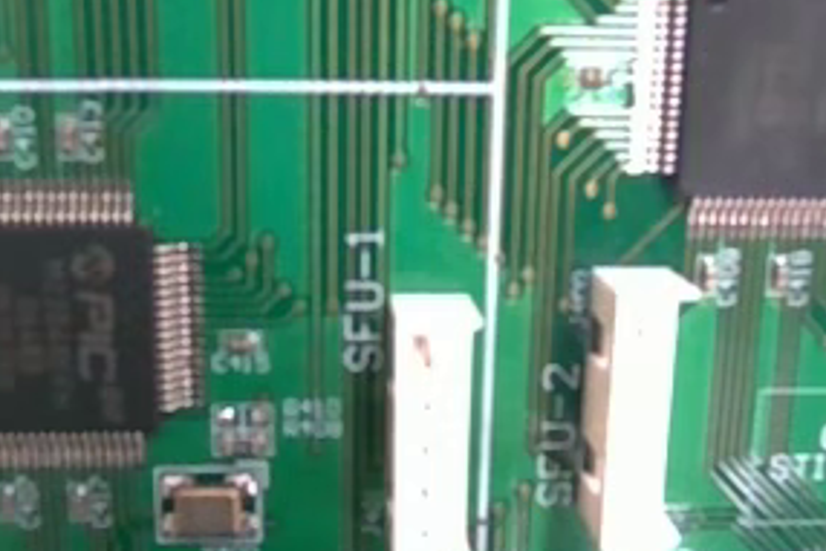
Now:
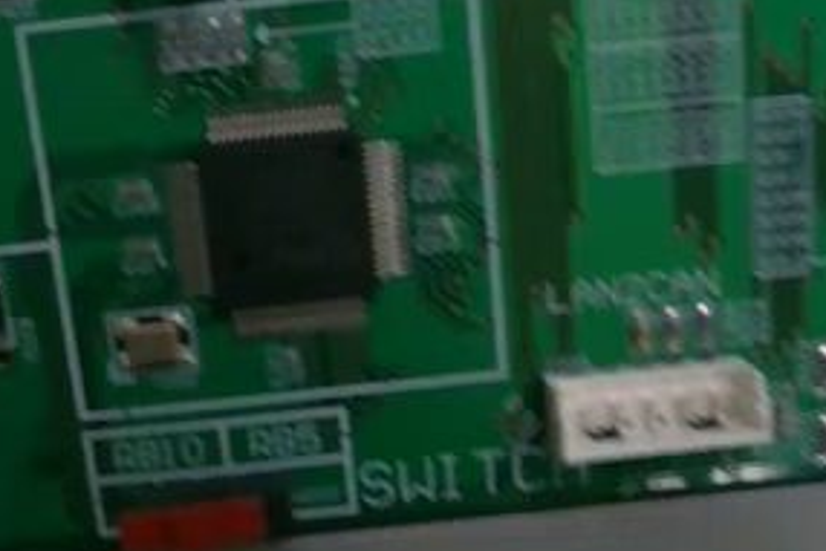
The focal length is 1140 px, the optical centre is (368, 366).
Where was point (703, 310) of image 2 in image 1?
out of view
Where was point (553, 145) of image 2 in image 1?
out of view
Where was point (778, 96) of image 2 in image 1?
out of view
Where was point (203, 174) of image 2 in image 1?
out of view
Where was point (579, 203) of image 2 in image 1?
out of view
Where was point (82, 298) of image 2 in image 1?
out of view
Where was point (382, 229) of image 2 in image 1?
out of view
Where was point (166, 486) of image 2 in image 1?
out of view
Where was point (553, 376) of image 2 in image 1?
out of view
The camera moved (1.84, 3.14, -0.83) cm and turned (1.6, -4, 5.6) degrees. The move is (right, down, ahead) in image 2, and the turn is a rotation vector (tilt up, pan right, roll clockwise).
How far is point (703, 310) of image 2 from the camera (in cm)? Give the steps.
Same point in image 1: out of view, so can't triangulate
Estimated depth ≈ 6.9 cm
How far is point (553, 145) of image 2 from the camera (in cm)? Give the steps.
Same point in image 1: out of view, so can't triangulate
Estimated depth ≈ 6.6 cm
